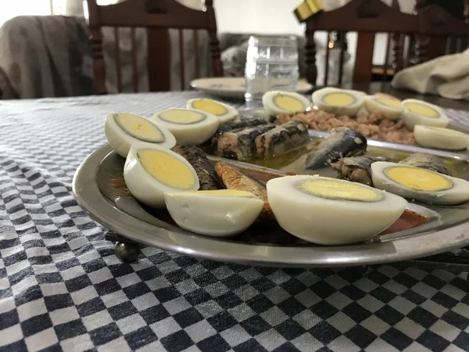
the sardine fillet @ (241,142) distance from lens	465 mm.
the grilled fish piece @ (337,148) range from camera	463 mm.
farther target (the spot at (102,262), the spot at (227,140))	The spot at (227,140).
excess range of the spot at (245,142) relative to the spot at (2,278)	127 mm.
